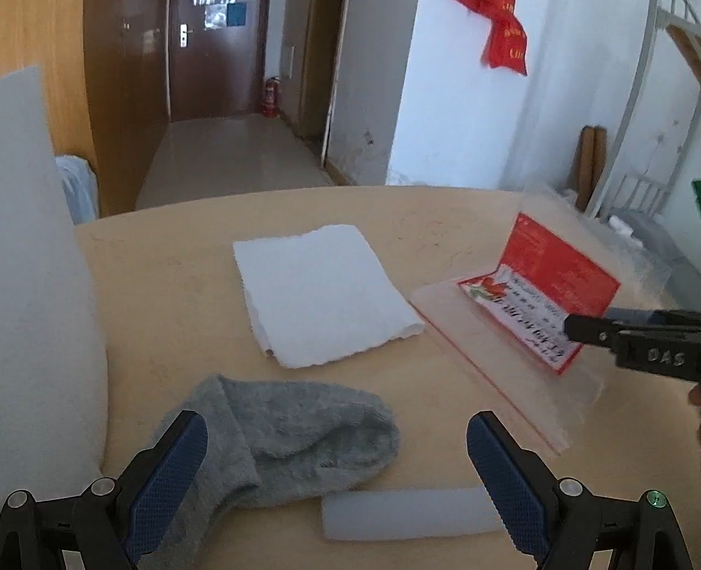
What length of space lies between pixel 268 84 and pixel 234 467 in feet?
12.363

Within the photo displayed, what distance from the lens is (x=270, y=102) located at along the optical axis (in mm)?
3175

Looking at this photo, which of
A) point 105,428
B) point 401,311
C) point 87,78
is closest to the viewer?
point 105,428

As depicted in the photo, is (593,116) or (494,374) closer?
(494,374)

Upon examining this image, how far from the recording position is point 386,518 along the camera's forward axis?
0.117m

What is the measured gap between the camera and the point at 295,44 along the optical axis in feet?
8.127

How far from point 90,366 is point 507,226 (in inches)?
14.94

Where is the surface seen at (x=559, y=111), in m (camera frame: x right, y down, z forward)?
(1.193, -1.023, 1.538)

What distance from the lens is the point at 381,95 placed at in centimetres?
143.0

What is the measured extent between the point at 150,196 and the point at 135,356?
6.715ft

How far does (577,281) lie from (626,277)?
21.2cm

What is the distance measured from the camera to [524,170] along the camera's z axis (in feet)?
5.785

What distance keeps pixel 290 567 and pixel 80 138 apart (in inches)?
60.30

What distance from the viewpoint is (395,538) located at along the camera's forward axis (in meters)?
0.113

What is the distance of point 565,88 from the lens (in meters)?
1.442

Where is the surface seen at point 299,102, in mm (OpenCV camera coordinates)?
(-409, -1541, 2593)

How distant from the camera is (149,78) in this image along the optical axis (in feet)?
6.470

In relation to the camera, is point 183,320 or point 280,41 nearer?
point 183,320

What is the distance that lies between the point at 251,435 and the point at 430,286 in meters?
0.161

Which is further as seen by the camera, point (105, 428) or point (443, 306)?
point (443, 306)

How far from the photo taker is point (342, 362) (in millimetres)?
183

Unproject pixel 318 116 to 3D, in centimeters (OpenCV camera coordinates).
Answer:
(-24.3, -137.5, 257.7)

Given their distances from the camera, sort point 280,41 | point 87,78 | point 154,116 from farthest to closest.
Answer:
point 280,41 > point 154,116 > point 87,78
